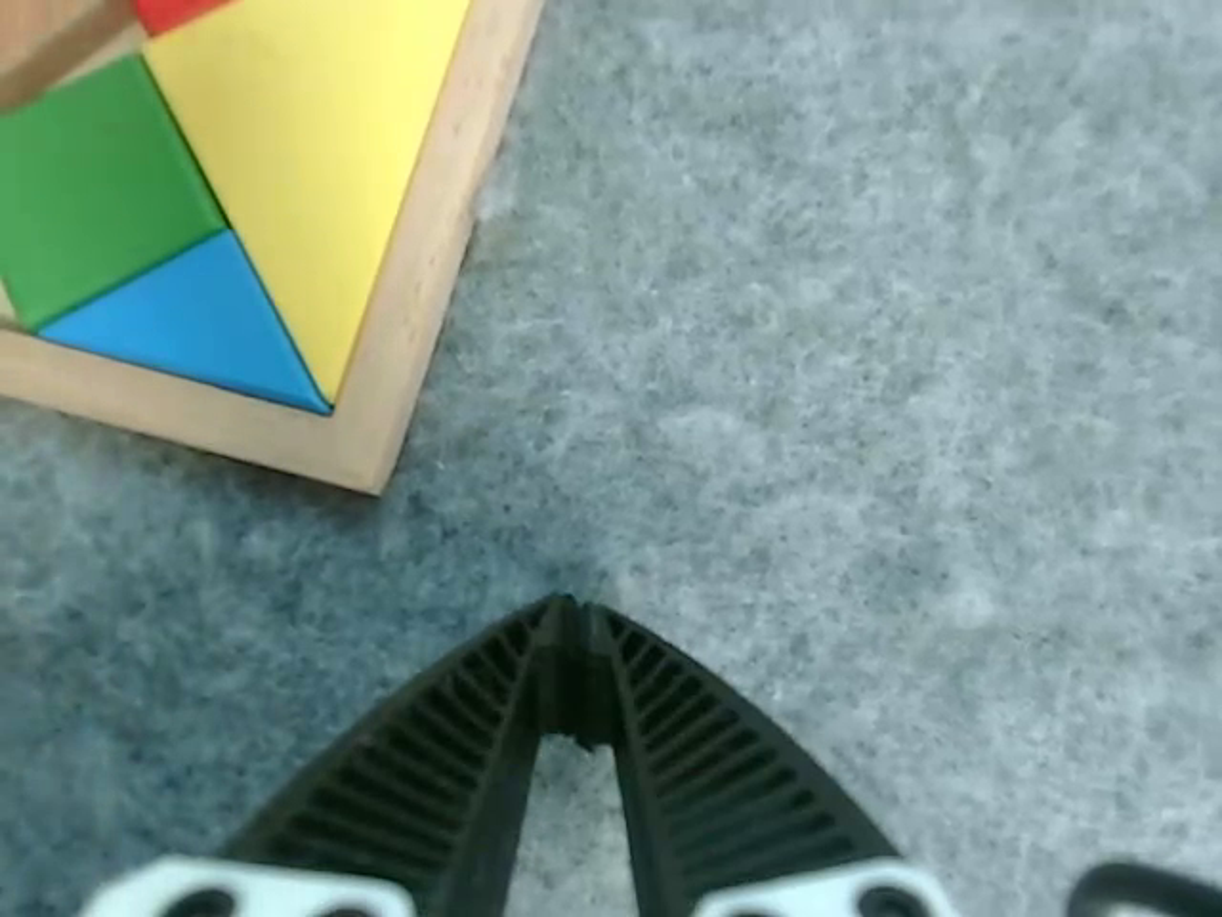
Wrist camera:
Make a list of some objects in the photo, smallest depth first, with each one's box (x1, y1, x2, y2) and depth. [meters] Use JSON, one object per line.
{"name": "wooden puzzle tray", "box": [0, 0, 542, 493], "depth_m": 0.129}
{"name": "blue triangle block", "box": [40, 231, 330, 415], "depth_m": 0.129}
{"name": "green square block", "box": [0, 55, 225, 331], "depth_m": 0.132}
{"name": "yellow triangle block", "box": [145, 0, 470, 401], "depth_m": 0.134}

